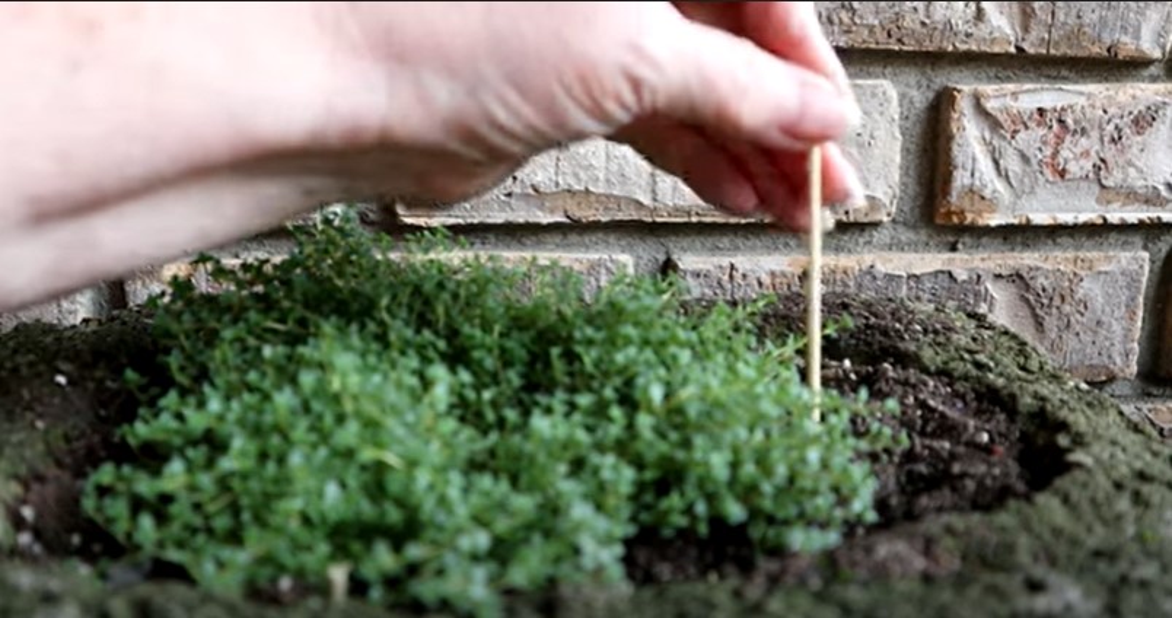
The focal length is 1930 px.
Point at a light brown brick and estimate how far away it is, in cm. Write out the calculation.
Position in the image: (580, 264)
Edges: (126, 282), (633, 260)
Size in the image = sqrt((633 - 126)**2 + (282 - 260)**2) = 507 px
Actual size ~ 19.7 cm
Depth = focal length * actual size / size in the image = 1930 * 19.7 / 507 = 75.0 cm
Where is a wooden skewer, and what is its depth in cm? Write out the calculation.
Position in the image: (815, 283)
Edges: (815, 146), (815, 420)
Size in the image = 420 - 146 = 274 px
Actual size ~ 7.8 cm
Depth = focal length * actual size / size in the image = 1930 * 7.8 / 274 = 54.9 cm
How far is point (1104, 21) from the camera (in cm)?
74.7
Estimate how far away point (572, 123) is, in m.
0.520
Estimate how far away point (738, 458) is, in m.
0.479
